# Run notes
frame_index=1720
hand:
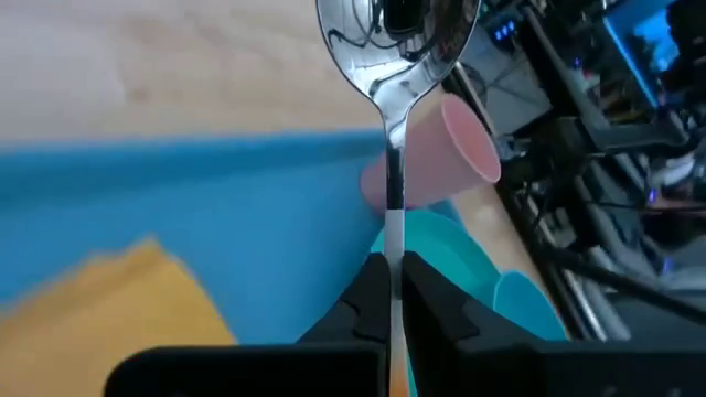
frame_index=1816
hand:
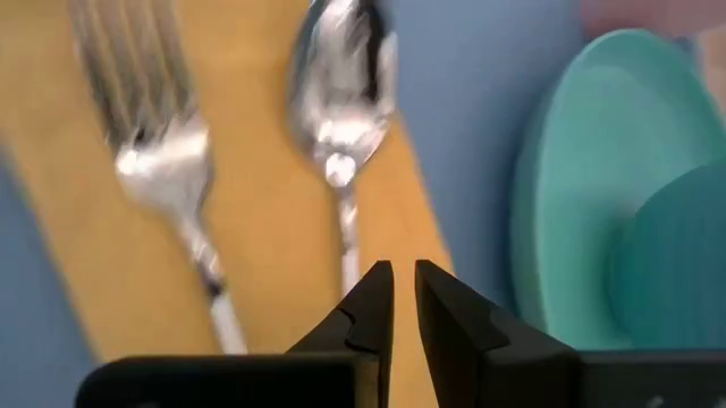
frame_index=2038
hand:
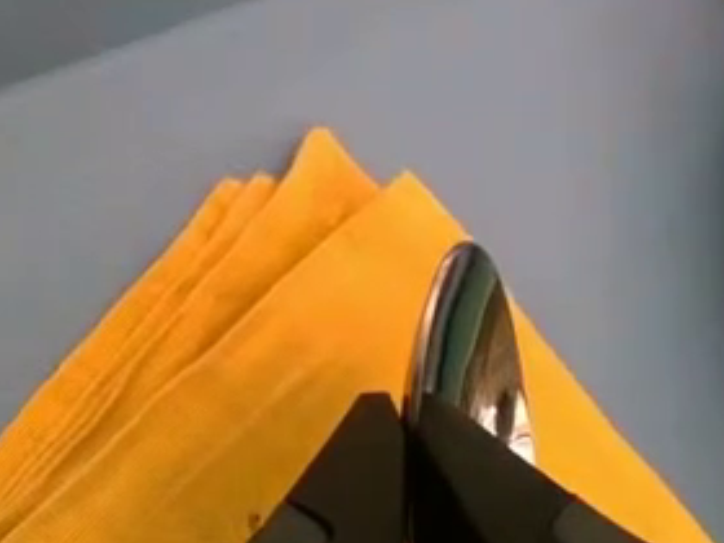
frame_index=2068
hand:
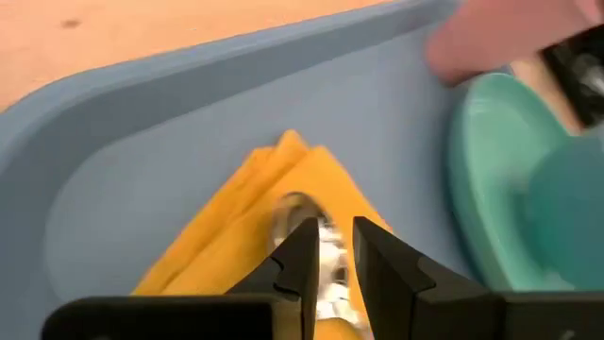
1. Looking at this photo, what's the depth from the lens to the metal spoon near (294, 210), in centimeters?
13.9 centimeters
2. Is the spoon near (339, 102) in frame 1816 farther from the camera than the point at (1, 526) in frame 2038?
yep
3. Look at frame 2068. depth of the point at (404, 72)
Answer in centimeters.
26.4 centimeters
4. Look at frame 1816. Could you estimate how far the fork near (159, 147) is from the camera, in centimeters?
11.1 centimeters
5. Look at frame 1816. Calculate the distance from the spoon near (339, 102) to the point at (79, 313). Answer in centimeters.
10.6 centimeters
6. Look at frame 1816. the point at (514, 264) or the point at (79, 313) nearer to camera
the point at (79, 313)
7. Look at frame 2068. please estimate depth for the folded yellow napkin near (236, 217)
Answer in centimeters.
13.3 centimeters
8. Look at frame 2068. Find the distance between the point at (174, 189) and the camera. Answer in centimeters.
13.2 centimeters
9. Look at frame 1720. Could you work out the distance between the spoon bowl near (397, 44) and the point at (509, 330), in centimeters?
7.5 centimeters
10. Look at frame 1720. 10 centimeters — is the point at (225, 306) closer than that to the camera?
nope
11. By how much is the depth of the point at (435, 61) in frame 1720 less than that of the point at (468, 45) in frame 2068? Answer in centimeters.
15.0 centimeters
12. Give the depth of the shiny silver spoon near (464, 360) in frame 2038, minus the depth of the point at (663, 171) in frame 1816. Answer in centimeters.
-13.4 centimeters
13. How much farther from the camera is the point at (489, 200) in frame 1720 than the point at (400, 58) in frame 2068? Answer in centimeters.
34.2 centimeters
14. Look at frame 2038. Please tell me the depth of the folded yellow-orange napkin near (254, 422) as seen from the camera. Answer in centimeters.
12.7 centimeters
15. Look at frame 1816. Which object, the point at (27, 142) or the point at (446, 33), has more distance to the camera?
the point at (446, 33)
